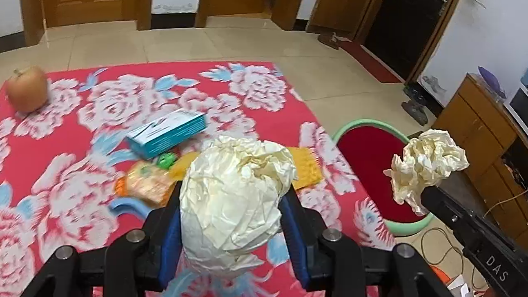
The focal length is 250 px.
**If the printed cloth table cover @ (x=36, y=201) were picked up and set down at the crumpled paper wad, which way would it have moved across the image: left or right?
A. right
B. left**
A

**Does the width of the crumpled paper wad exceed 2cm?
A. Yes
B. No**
A

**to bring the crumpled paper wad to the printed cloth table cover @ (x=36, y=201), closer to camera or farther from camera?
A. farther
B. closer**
A

